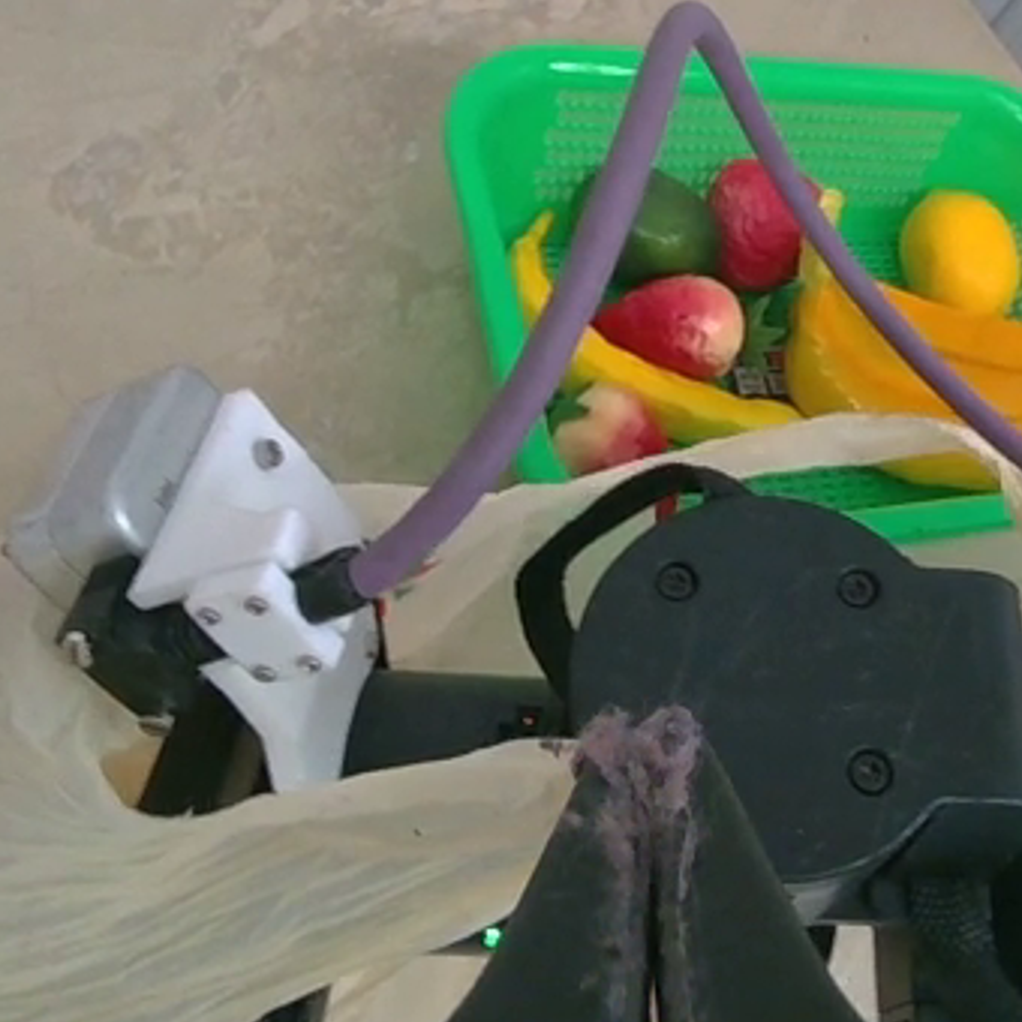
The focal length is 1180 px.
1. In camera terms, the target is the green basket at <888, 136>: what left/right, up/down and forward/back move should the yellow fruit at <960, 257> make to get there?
3.6 centimetres to the left / 7.0 centimetres up / 1.7 centimetres forward.
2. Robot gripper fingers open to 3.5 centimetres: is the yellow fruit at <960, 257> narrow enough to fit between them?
Nope.
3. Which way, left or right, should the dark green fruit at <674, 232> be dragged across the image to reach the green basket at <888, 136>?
Right.
